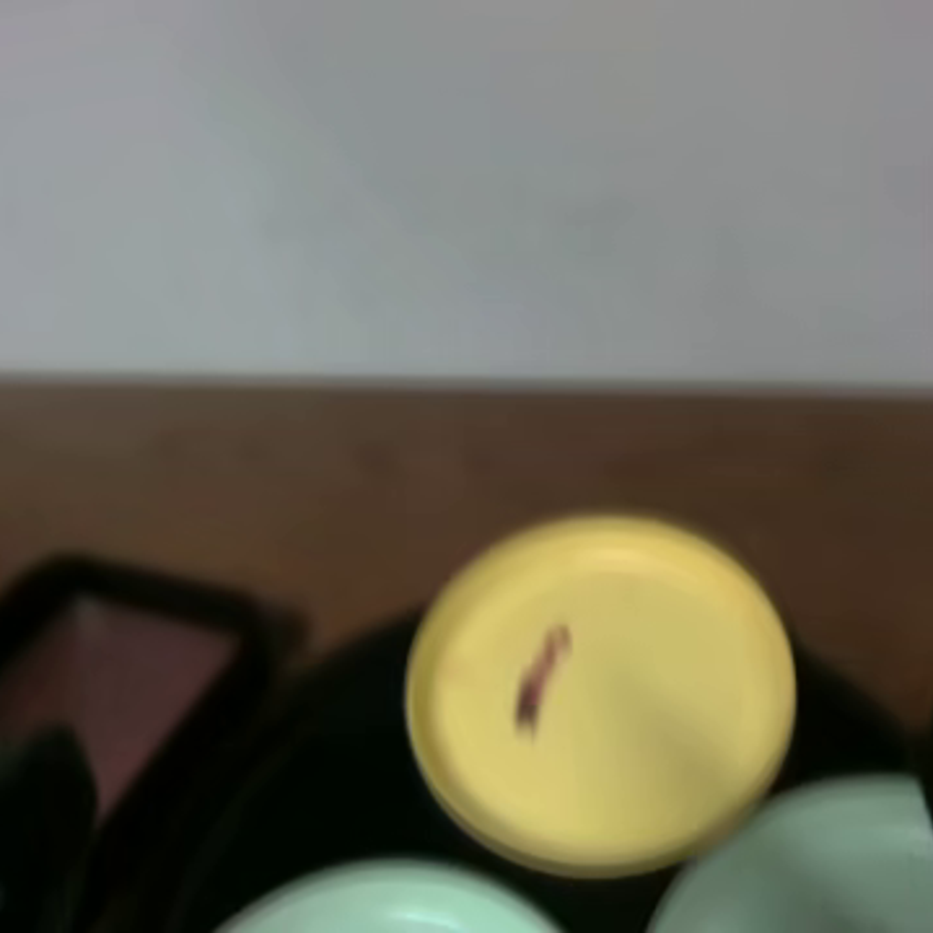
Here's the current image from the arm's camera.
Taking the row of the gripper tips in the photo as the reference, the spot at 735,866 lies below it.
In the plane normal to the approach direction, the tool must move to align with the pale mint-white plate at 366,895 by 0.050 m left and 0.243 m down.
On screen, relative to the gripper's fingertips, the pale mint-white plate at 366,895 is lower.
